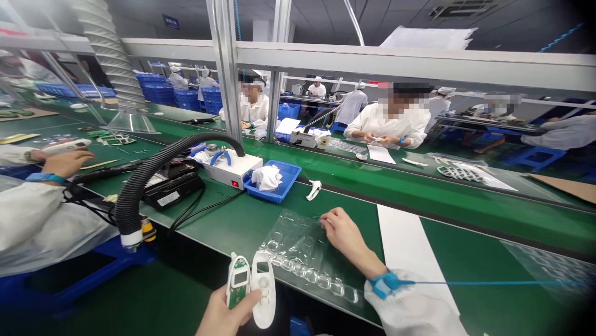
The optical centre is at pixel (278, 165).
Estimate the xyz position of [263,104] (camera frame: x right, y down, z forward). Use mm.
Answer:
(-120, -663, 1181)

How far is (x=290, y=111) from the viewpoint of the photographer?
3.061 metres

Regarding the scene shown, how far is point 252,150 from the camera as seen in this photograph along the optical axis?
1.606 metres

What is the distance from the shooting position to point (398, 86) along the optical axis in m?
0.838

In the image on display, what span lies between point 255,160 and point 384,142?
34.70 inches

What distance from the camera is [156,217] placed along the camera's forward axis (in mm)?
400

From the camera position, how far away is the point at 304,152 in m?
0.933

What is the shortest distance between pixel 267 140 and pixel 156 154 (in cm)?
67.7

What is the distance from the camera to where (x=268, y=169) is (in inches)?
16.74

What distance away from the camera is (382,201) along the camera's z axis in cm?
50.6

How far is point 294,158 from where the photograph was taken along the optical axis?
967 mm

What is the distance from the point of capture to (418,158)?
3.201 feet

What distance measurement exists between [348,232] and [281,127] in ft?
3.022

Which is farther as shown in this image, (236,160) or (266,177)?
(236,160)

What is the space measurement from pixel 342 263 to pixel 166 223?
1.478 ft

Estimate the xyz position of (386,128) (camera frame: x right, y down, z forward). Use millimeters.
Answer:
(750, -349, 1006)

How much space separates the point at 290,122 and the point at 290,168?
64.8cm

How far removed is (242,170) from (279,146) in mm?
528

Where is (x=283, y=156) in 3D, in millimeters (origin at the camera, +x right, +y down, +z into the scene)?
(38, -79, 967)
